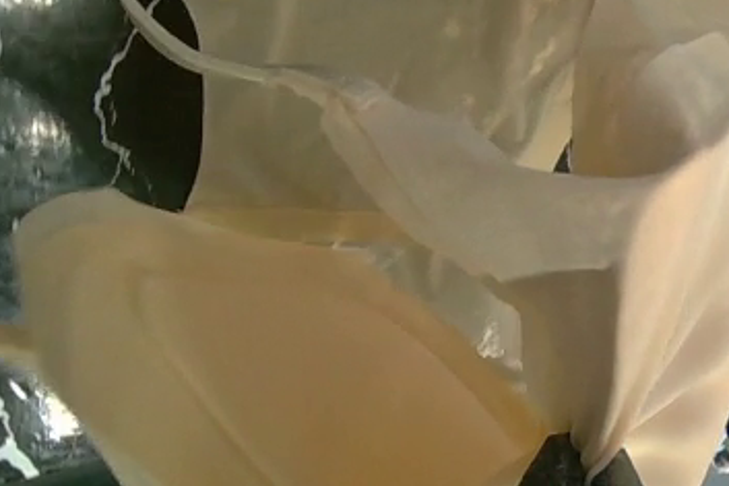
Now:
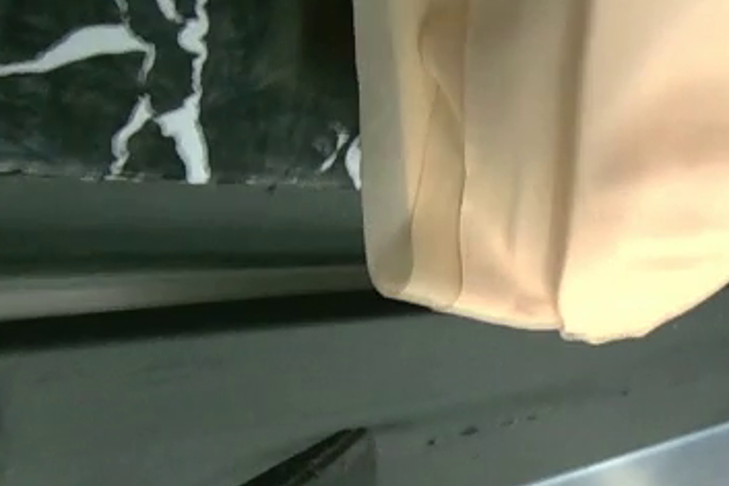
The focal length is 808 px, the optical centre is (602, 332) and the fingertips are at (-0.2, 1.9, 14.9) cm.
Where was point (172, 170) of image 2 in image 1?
[11, 476]
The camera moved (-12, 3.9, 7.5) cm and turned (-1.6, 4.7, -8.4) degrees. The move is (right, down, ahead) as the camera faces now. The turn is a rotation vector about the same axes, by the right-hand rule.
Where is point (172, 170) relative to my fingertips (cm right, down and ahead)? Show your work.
In image 1: (11, 476)
Lens distortion: small
Without the rotation = (11, 476) rotated by (1.6, -4.7, 8.4) degrees = (-110, 363)
Parallax in x = -110 - 172 = -282 px
Pixels from centre = -110 - 602 = -712 px
Depth = (focal length × move right - pixels from centre × move ahead) / parallax = (808 × (-12) - (-712) × 7.5) / (-282) = (-9696 - (-5340)) / (-282) = -4356 / (-282) = 15.4 cm
Right of the camera = (x - centre x) × depth / focal length = (172 - 602) × 15.4 / 808 = -8.2 cm
Down from the camera = (y - centre y) × depth / focal length = (170 - 332) × 15.4 / 808 = -3.1 cm
From the fingertips = (right, down, depth) - fingertips = (-8.2, -3.1, 15.4) - (-0.2, 1.9, 14.9) = (-8.0, -5.0, 0.5) cm
Between the fingers? no
